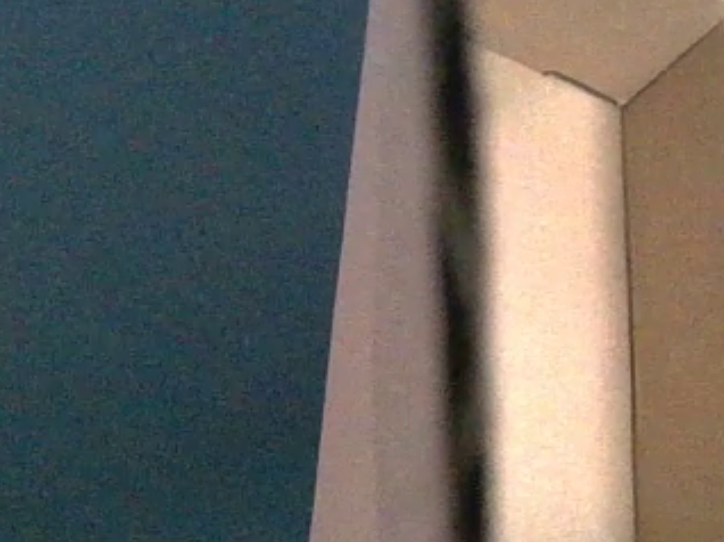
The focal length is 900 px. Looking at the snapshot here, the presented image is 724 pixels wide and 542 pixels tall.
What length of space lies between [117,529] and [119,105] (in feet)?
0.66

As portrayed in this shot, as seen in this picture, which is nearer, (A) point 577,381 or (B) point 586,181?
(A) point 577,381

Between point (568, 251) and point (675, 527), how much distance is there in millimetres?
78

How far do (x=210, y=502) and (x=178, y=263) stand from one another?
10.7cm

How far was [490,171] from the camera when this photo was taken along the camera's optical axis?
0.804ft

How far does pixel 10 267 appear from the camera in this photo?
0.38 metres

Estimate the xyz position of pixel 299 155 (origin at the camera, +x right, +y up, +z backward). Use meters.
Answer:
(-0.029, 0.052, -0.421)

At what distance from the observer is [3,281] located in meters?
0.38

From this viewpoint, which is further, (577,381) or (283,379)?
(283,379)

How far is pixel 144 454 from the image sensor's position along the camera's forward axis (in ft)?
1.13

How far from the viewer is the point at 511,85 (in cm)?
26.1

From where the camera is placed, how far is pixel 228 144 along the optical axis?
422 mm

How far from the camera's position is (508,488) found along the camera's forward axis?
0.21m

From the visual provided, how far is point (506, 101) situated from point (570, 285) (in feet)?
0.18

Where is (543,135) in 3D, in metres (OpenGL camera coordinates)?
(0.052, 0.038, -0.259)

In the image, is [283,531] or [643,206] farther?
[283,531]

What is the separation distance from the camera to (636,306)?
0.25 m

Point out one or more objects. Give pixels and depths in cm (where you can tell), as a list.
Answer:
- tray (583, 322): 24.0 cm
- lid (417, 253)
